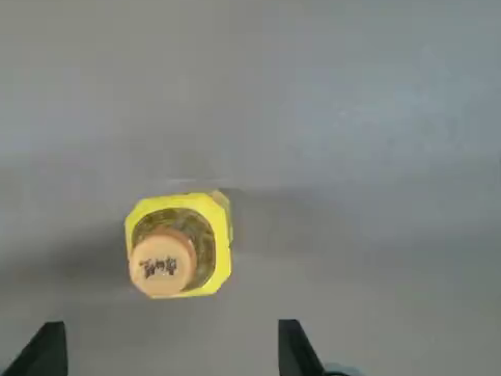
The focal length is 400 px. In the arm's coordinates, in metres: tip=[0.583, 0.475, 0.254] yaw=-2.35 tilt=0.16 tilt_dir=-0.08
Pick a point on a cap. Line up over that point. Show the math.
Cap: at (163, 263)
Where the gripper would land: (191, 294)
Offset right in the picture ≈ -0.010 m
Offset up in the picture ≈ 0.020 m
Picture right, in the arm's axes = (cos(yaw), sin(yaw)) = (cos(-2.35), sin(-2.35)) = (-0.703, -0.711)
Picture up, in the arm's axes = (-sin(yaw), cos(yaw)) = (0.711, -0.703)
Move = offset right * picture right + offset up * picture up = -0.010 * (-0.703, -0.711) + 0.020 * (0.711, -0.703) = (0.021, -0.007) m
New position = tip + move = (0.583, 0.475) + (0.021, -0.007) = (0.604, 0.468) m
Distance to move = sqrt(0.021^2 + (-0.007)^2) = 0.022 m
Lined up before moving (within 0.02 m)? 0.022 >= 0.02, so no
